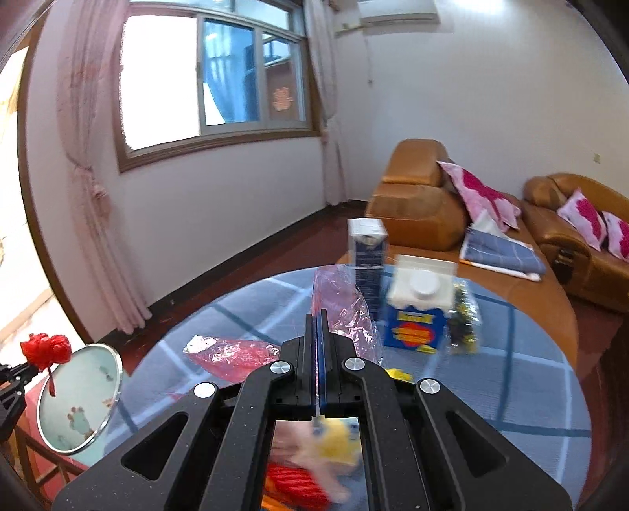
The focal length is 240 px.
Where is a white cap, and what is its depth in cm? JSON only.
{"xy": [424, 283], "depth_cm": 23.1}
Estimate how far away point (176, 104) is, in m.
1.045
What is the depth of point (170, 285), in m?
1.261
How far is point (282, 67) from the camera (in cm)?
166.3
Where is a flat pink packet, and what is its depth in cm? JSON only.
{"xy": [236, 354], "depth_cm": 13.0}
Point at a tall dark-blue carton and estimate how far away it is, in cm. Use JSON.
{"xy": [368, 256], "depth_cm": 27.6}
